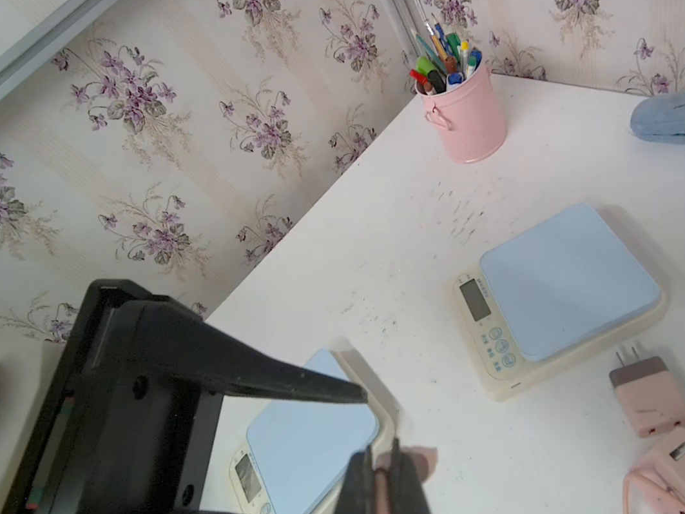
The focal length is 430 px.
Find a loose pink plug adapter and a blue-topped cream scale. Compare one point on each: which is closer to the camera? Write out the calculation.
Loose pink plug adapter: at (649, 393), depth ≈ 32.7 cm
Blue-topped cream scale: at (557, 289), depth ≈ 40.4 cm
Depths: 32.7 < 40.4
Answer: loose pink plug adapter
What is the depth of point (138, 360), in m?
0.14
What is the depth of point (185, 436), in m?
0.17
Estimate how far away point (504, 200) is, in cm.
54.3
